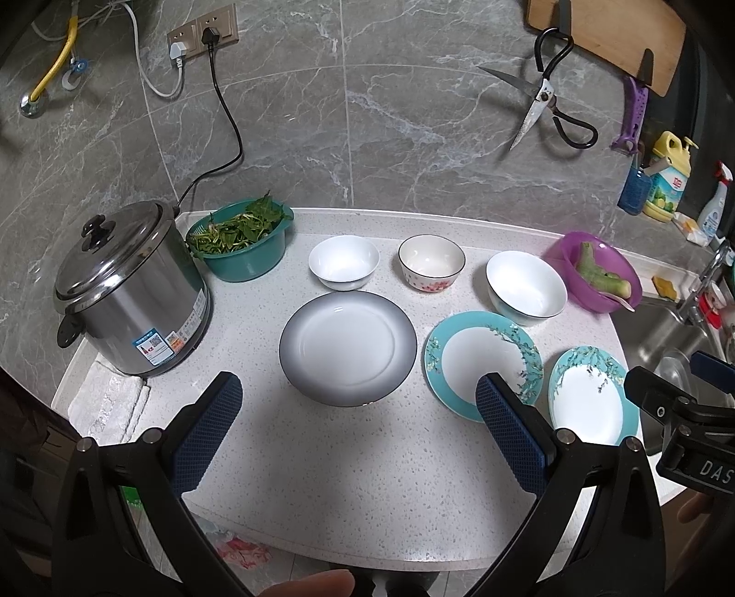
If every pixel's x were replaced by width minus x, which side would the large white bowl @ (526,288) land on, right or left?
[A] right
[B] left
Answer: [B] left
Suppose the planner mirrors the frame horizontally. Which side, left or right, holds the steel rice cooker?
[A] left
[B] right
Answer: [B] right
